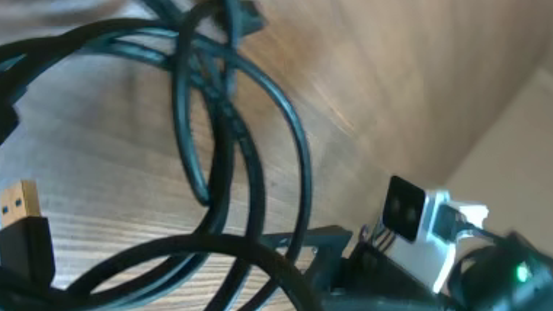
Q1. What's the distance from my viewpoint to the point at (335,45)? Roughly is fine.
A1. The point at (335,45) has a depth from the camera of 0.33 m.

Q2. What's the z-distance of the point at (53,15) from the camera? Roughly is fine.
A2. The distance from the camera to the point at (53,15) is 0.18 m.

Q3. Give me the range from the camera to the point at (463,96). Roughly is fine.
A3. The point at (463,96) lies at roughly 0.63 m from the camera.

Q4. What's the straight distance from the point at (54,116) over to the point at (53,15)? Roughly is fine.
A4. From the point at (54,116) to the point at (53,15) it is 0.04 m.

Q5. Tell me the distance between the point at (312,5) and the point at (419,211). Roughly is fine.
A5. The direct distance between the point at (312,5) and the point at (419,211) works out to 0.14 m.

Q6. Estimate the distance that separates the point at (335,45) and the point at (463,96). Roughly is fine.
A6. In the real scene, the point at (335,45) and the point at (463,96) are separated by 0.37 m, point to point.

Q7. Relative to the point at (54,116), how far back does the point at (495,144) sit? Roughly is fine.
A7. Taking the point at (54,116) as the reference, the point at (495,144) is farther away by 0.72 m.

